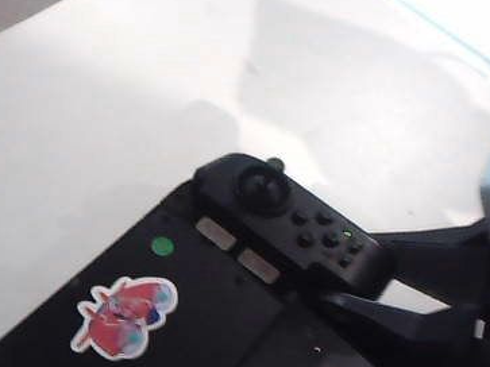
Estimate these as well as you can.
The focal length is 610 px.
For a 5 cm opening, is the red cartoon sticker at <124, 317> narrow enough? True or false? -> True
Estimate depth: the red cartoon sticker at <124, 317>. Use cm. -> About 27 cm
